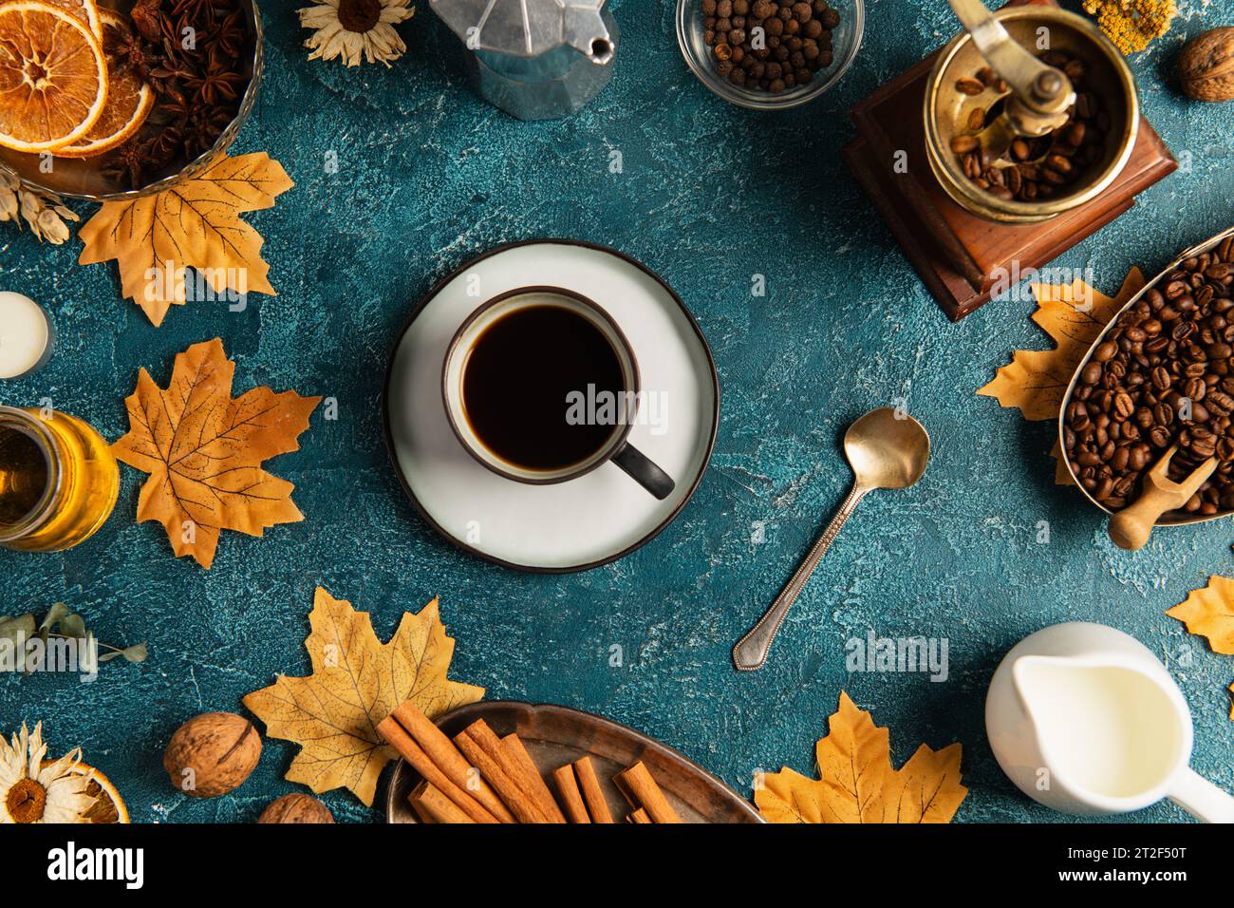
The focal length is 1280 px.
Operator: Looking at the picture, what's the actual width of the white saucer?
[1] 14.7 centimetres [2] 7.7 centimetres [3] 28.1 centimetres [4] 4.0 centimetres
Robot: [1]
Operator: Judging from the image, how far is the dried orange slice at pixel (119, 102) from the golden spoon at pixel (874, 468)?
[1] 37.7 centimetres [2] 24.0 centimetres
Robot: [1]
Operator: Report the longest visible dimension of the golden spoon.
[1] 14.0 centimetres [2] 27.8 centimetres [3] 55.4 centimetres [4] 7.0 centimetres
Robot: [1]
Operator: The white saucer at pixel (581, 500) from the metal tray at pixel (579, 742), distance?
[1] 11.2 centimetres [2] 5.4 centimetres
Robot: [1]
